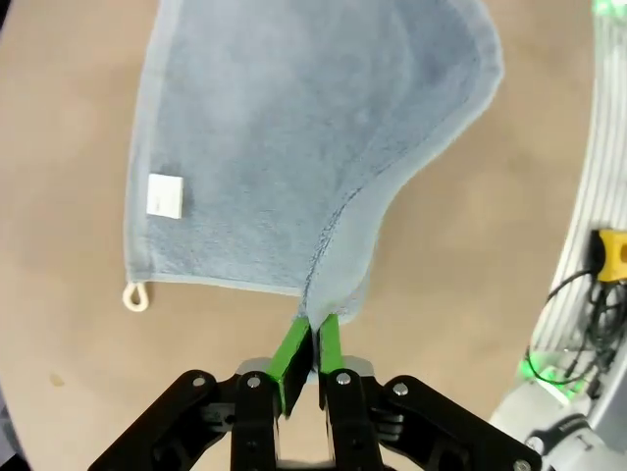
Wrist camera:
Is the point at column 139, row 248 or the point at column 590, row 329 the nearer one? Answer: The point at column 139, row 248
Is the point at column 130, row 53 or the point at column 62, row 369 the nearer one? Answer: The point at column 130, row 53
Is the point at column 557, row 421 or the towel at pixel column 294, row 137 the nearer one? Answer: The towel at pixel column 294, row 137
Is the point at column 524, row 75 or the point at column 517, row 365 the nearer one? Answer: The point at column 524, row 75
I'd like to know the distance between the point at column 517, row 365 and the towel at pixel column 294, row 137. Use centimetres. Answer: Roughly 33.4 centimetres
